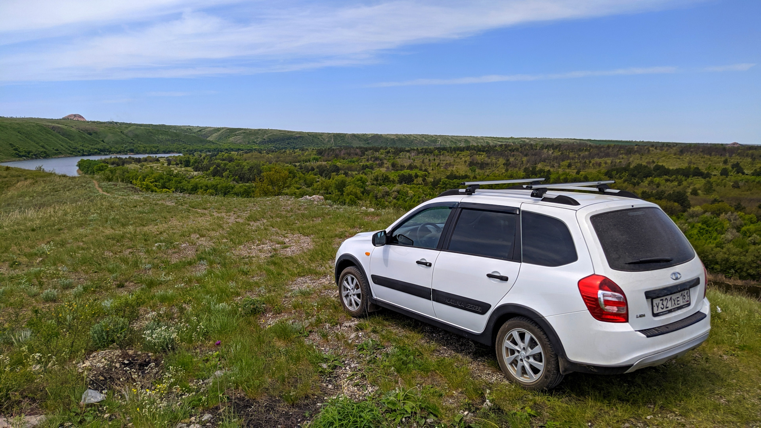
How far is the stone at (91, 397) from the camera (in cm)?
333.4
